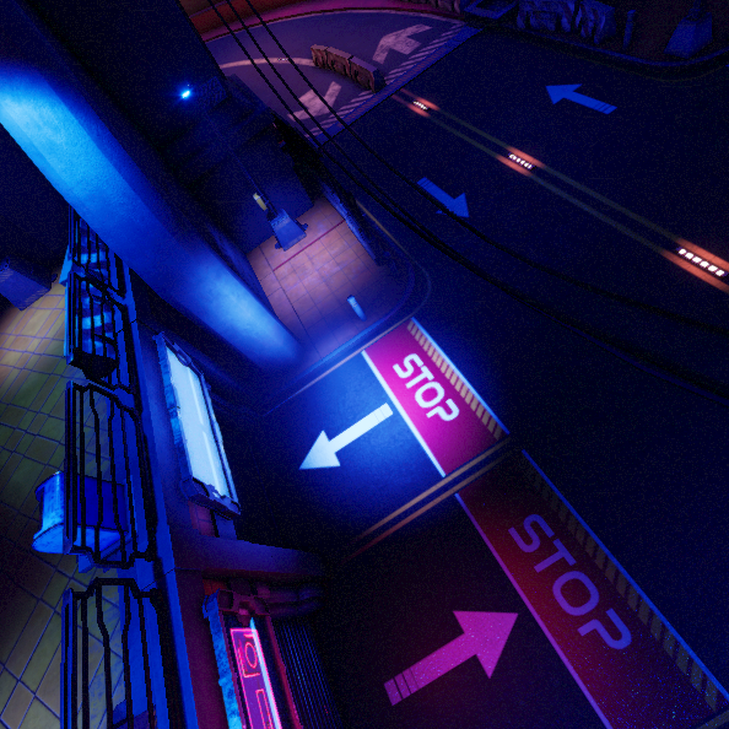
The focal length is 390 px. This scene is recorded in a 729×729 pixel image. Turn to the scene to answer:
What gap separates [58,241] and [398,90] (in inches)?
597

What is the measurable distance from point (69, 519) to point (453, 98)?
1844 centimetres

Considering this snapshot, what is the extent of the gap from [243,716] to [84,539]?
8.56 ft

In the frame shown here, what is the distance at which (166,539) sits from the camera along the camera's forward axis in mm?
5272

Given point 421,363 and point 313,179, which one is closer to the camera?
point 421,363

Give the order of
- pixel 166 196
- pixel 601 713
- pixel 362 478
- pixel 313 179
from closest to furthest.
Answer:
1. pixel 601 713
2. pixel 166 196
3. pixel 362 478
4. pixel 313 179

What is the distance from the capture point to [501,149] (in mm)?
13571

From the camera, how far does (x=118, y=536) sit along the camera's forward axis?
19.1 feet

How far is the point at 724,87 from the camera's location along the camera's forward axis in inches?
450

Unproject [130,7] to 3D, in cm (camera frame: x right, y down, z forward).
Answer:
(-607, -924, 995)

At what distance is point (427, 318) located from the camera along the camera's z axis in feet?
37.3

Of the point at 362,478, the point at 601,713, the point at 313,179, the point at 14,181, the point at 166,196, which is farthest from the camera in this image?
the point at 313,179

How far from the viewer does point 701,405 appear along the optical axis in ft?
26.3

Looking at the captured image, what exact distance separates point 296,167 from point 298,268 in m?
5.78

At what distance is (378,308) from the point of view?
12.0 m

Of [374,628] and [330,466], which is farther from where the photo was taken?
[330,466]

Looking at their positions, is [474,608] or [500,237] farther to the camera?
[500,237]

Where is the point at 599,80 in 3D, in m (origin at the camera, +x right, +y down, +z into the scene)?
(7.95, -9.64, 13.41)

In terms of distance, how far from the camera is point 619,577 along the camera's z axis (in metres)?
7.25

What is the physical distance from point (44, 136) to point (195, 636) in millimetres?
8698

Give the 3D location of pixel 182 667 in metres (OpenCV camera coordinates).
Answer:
(-2.07, 3.43, 4.44)

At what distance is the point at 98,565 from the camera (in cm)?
443

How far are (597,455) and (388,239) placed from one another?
8811mm
